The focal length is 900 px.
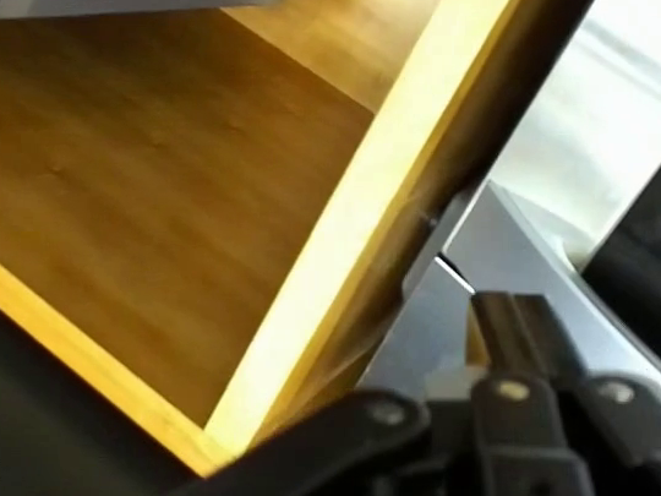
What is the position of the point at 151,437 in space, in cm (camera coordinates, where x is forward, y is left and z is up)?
(38.3, 7.6, -8.1)

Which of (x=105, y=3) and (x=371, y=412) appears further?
(x=105, y=3)

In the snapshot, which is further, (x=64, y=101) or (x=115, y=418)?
(x=64, y=101)

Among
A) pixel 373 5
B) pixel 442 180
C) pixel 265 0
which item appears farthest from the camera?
pixel 373 5

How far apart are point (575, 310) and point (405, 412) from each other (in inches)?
6.19

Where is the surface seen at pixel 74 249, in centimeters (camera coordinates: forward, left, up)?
(42.3, 12.0, -0.1)

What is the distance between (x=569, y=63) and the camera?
0.874 feet

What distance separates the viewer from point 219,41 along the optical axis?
74.9 centimetres

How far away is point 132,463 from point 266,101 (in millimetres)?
382

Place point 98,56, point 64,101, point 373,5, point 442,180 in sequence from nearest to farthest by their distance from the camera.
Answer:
point 442,180
point 64,101
point 98,56
point 373,5

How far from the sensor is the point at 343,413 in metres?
0.119

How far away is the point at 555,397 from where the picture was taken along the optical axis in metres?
0.129

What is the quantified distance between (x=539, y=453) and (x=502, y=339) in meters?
0.043

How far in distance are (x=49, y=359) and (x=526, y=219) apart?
22.3cm

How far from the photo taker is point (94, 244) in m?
0.432

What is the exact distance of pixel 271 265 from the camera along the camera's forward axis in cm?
48.9

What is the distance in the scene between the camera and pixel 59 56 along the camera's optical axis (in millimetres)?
578

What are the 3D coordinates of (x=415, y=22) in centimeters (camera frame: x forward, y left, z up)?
(75.1, -7.1, 18.8)

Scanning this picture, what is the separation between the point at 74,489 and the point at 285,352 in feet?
0.327

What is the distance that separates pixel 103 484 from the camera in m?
0.355

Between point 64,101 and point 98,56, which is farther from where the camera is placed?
point 98,56

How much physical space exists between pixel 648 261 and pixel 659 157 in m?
0.035

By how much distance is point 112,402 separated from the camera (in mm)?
389
